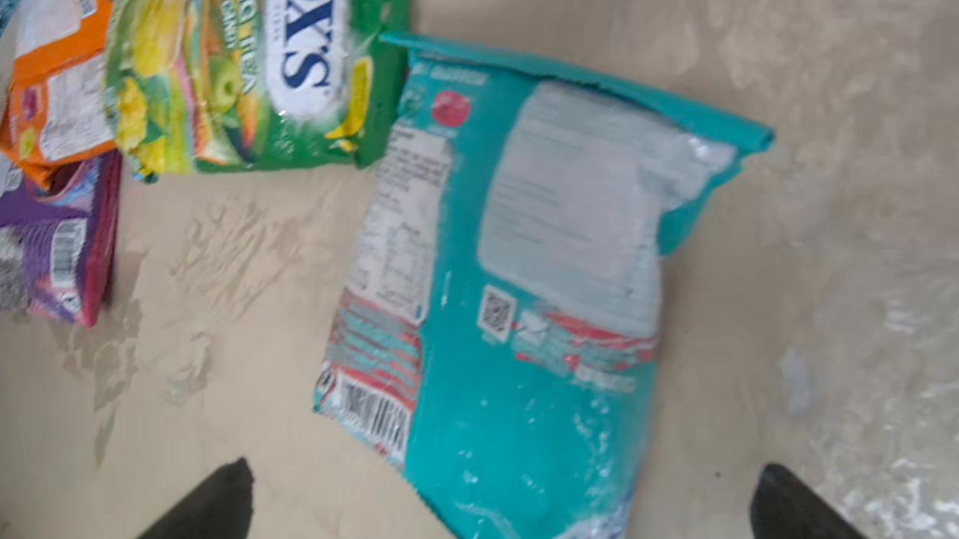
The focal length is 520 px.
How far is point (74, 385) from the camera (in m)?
0.316
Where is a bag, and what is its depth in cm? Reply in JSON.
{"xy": [547, 175], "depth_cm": 13.8}
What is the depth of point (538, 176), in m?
0.139
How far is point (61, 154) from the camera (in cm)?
28.1
